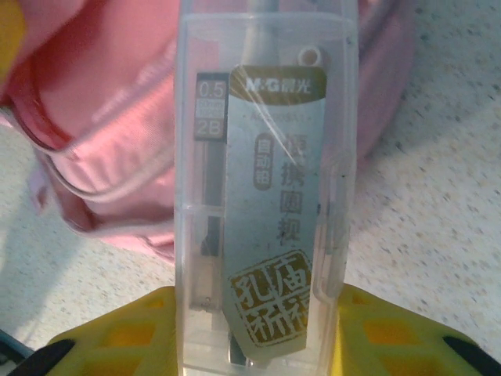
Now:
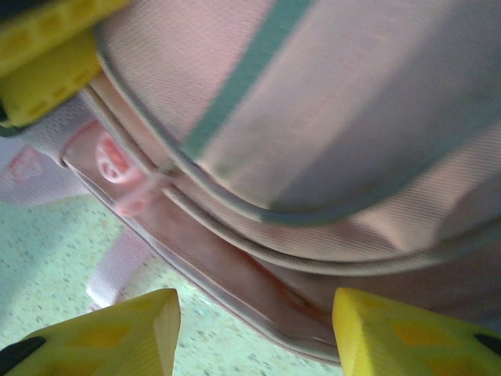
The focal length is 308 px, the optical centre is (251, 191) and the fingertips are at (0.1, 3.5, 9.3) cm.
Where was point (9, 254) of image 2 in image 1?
[43, 264]
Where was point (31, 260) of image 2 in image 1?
[56, 266]
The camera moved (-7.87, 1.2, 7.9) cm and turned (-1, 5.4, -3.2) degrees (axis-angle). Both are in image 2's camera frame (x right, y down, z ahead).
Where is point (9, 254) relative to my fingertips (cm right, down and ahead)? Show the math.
Match in image 1: (43, 264)
Lens distortion: small, but the point shifts too little to triangulate reliably
Depth by eye ≈ 25.7 cm
Right of the camera ≈ -20.5 cm
Down from the camera ≈ 5.4 cm
From the fingertips = (right, down, depth) - fingertips = (-20.5, 5.4, 25.7) - (0.1, 3.5, 9.3) = (-20.6, 1.9, 16.4) cm
Between the fingers? no
